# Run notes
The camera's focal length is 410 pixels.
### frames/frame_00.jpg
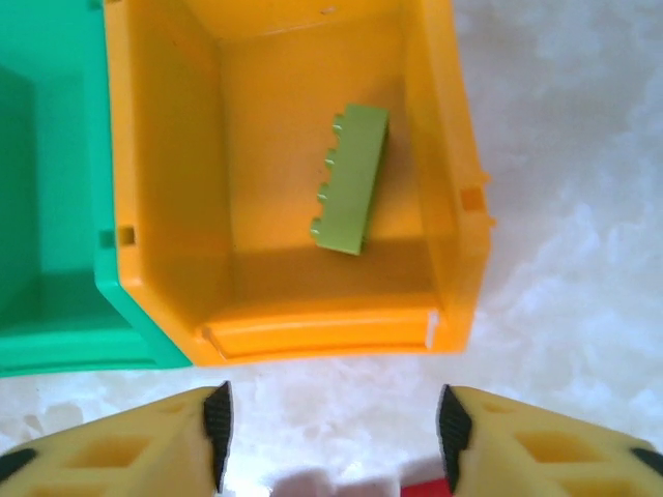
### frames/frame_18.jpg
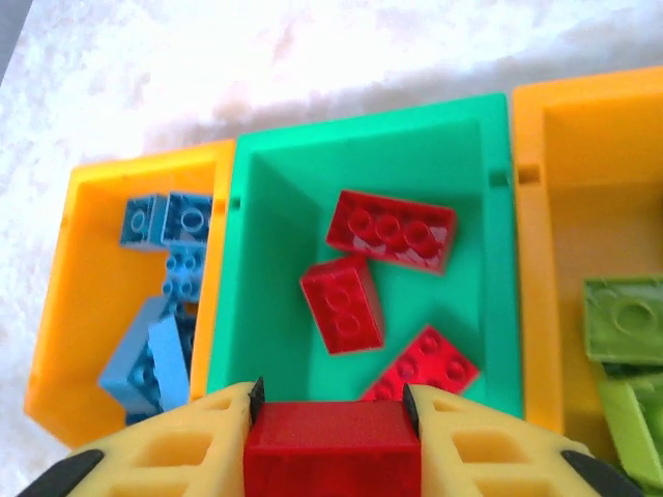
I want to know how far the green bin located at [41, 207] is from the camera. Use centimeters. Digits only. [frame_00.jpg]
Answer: 23.9
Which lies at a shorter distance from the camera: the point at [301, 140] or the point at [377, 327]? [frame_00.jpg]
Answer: point at [377, 327]
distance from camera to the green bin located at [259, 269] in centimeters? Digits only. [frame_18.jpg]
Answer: 19.1
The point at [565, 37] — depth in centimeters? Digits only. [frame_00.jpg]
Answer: 19.4
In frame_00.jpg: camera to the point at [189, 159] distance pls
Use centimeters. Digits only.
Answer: 18.0
